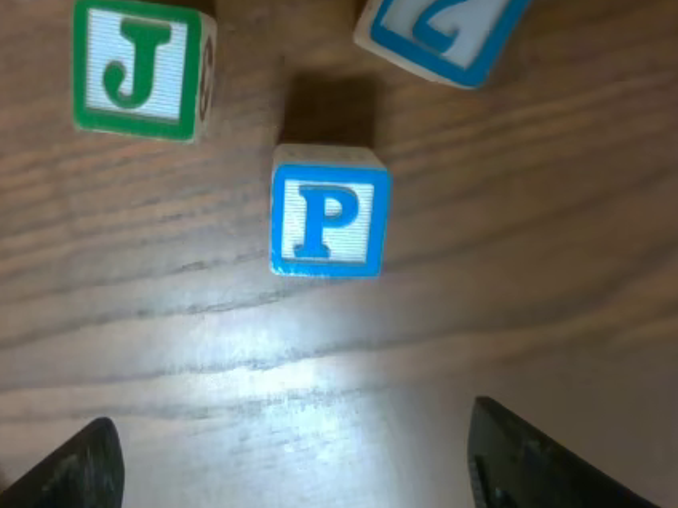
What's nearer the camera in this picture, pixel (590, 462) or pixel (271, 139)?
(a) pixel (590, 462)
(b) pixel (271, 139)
b
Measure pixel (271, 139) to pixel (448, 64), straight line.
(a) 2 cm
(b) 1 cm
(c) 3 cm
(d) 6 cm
d
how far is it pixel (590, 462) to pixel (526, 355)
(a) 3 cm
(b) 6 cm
b
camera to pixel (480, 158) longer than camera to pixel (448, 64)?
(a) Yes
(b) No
a
